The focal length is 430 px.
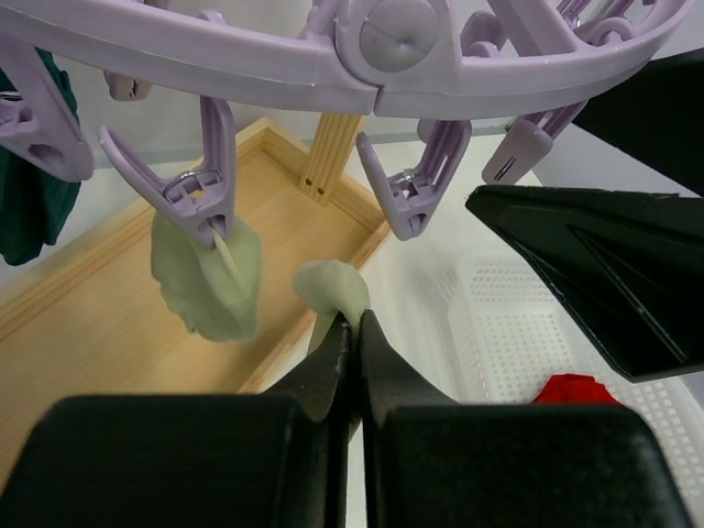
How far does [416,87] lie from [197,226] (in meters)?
0.079

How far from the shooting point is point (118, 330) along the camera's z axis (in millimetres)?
436

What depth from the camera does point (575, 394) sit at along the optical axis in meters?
0.545

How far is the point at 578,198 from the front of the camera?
12.5 cm

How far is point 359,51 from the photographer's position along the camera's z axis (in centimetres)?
8.8

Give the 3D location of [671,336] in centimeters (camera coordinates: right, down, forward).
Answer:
(9.1, 2.1, 12.4)

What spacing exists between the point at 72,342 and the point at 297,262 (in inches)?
9.96

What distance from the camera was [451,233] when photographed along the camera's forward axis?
0.666 meters

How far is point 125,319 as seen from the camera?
0.444 metres

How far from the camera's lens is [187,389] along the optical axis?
0.429 meters

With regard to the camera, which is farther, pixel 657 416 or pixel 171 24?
pixel 657 416

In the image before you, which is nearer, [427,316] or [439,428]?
[439,428]

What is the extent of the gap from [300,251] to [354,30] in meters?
0.476

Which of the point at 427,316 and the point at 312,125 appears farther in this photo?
the point at 312,125

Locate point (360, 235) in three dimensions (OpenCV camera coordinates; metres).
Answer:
(0.003, -0.041, 0.598)

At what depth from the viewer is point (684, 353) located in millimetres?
122

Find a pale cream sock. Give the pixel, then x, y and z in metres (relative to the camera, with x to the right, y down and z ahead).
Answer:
[210,276], at (-0.053, 0.004, 0.153)

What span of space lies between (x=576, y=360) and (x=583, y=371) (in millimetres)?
17

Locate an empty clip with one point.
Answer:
(409, 198)
